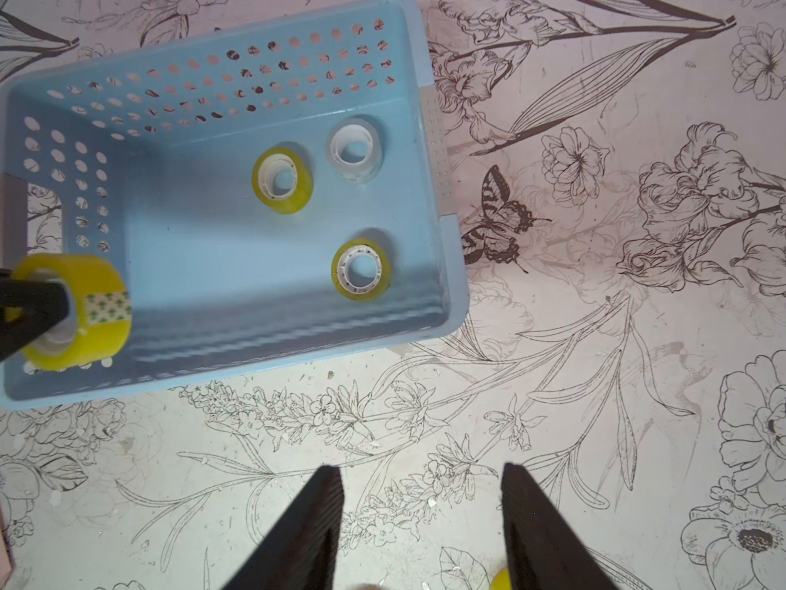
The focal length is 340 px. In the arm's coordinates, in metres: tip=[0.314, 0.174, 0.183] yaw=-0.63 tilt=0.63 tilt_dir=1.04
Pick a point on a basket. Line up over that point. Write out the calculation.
Basket: at (140, 132)
Going straight down, the gripper lands at: (440, 403)
Error right in the picture ~ -0.254 m
Error up in the picture ~ 0.209 m
Picture right, in the arm's axes = (cos(yaw), sin(yaw)) = (cos(-0.63), sin(-0.63)) = (0.808, -0.589)
Picture up, in the arm's axes = (-sin(yaw), cos(yaw)) = (0.589, 0.808)
Move = error right * picture right + error up * picture up = -0.254 * (0.808, -0.589) + 0.209 * (0.589, 0.808) = (-0.082, 0.318) m
Target = tip + move = (0.314, 0.174) + (-0.082, 0.318) = (0.232, 0.492) m
Length of the move = sqrt((-0.082)**2 + 0.318**2) = 0.328 m
Already lined up (within 0.02 m)? 0.328 >= 0.02, so no
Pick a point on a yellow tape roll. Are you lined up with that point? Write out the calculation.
Yellow tape roll: at (90, 334)
Going straight down, the gripper lands at: (440, 403)
Error right in the picture ~ -0.149 m
Error up in the picture ~ 0.042 m
Picture right, in the arm's axes = (cos(yaw), sin(yaw)) = (cos(-0.63), sin(-0.63)) = (0.808, -0.589)
Picture up, in the arm's axes = (-sin(yaw), cos(yaw)) = (0.589, 0.808)
Move = error right * picture right + error up * picture up = -0.149 * (0.808, -0.589) + 0.042 * (0.589, 0.808) = (-0.096, 0.122) m
Target = tip + move = (0.314, 0.174) + (-0.096, 0.122) = (0.218, 0.296) m
Length of the move = sqrt((-0.096)**2 + 0.122**2) = 0.155 m
Lined up (within 0.02 m)? 0.155 >= 0.02, so no
